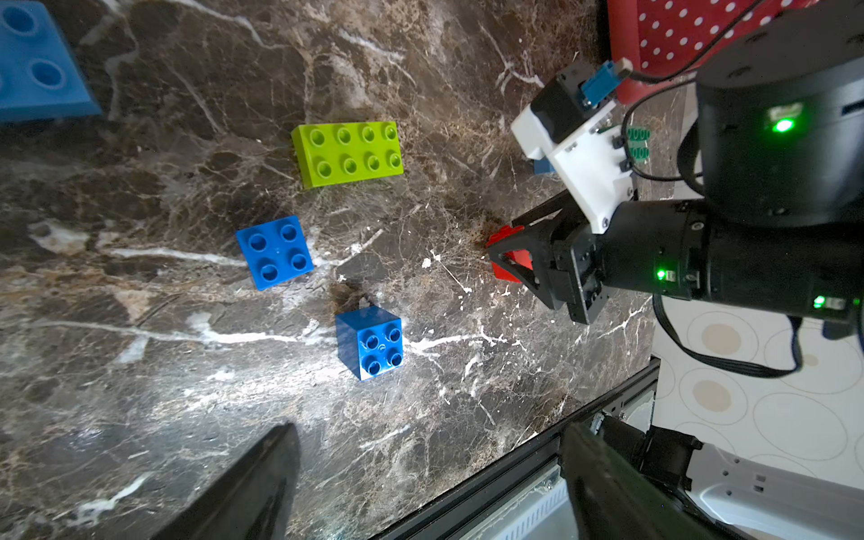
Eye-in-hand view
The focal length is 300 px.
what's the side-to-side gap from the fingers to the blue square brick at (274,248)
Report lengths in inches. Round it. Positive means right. -3
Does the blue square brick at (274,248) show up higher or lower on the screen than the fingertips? higher
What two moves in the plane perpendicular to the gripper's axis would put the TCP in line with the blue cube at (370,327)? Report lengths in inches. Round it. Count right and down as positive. [-1, +1]
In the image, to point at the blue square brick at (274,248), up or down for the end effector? up
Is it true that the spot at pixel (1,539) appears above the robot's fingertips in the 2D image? no
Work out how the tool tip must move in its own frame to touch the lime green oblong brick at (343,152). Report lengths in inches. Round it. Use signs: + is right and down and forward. [-2, -3, +5]
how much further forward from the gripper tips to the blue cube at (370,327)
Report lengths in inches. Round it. 4
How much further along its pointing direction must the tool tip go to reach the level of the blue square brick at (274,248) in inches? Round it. 4
